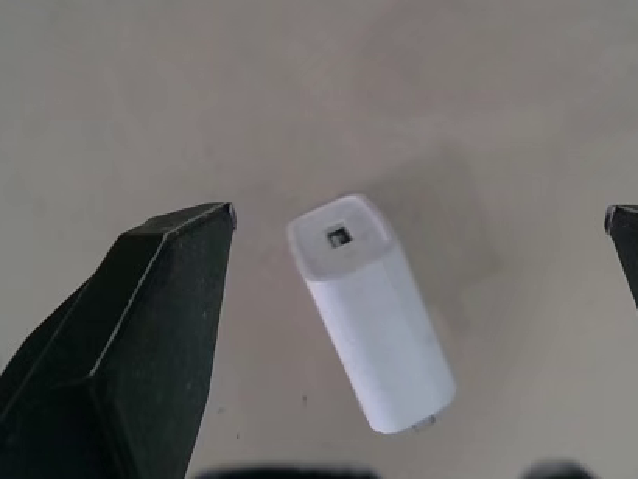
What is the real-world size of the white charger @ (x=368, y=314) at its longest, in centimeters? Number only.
5.2
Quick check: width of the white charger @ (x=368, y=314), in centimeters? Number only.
2.0
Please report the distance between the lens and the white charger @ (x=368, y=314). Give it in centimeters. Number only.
12.5
